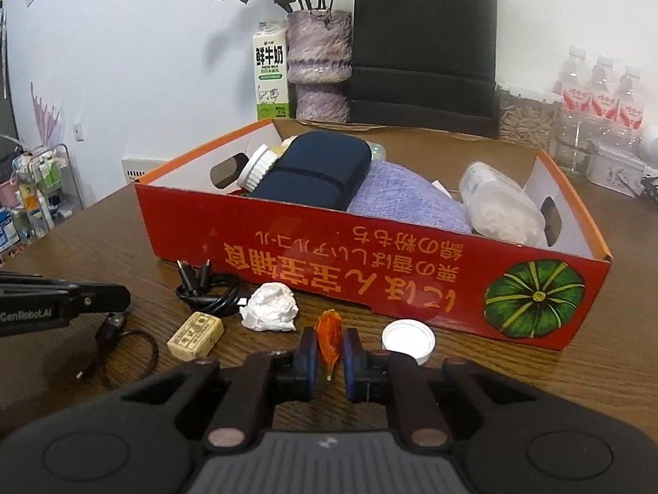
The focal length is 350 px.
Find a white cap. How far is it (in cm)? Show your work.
Position in the image: (407, 339)
Edge pixels: (384, 328), (434, 349)
Size in pixels = √((434 - 384)² + (349 - 328)²) = 54 px
True size ≈ 3.1 cm
Depth = focal length × true size / size in pixels = 350 × 3.1 / 54 = 20.1 cm
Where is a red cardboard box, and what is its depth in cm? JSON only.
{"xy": [375, 263], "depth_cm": 19.1}
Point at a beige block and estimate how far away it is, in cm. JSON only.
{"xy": [196, 334], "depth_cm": 18.9}
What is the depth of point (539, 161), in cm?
30.7
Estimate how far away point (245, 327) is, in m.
0.210
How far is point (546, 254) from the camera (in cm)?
14.9
